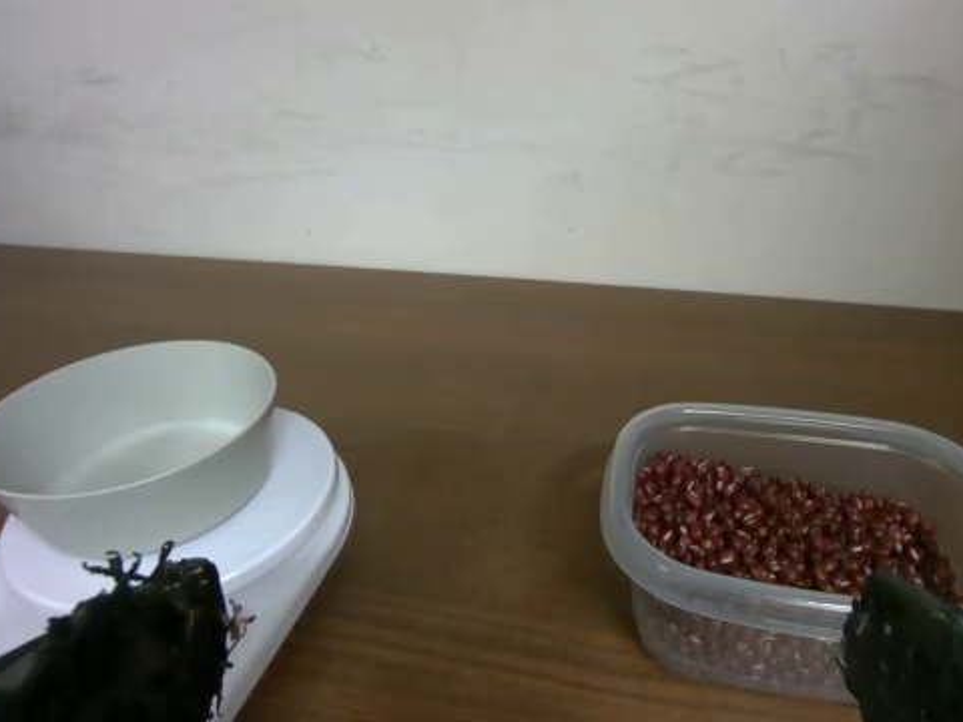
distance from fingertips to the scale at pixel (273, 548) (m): 0.223
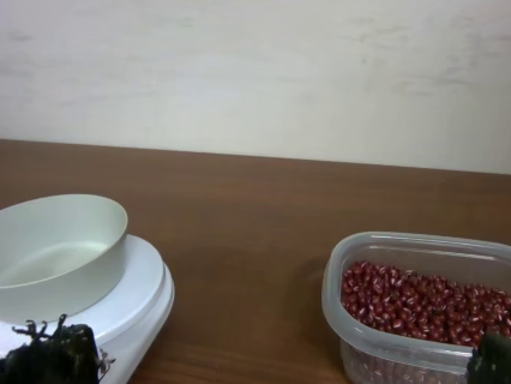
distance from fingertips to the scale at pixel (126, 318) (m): 0.223
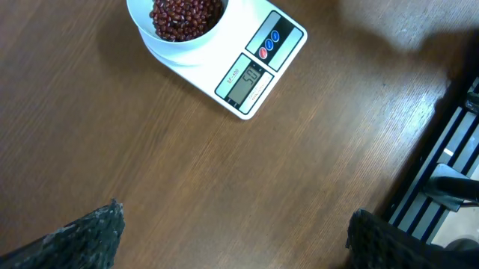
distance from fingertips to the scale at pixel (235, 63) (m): 0.270
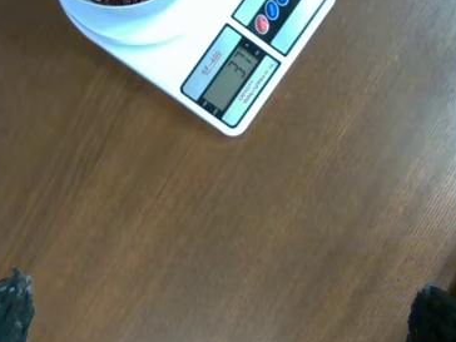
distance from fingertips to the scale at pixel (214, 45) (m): 0.268
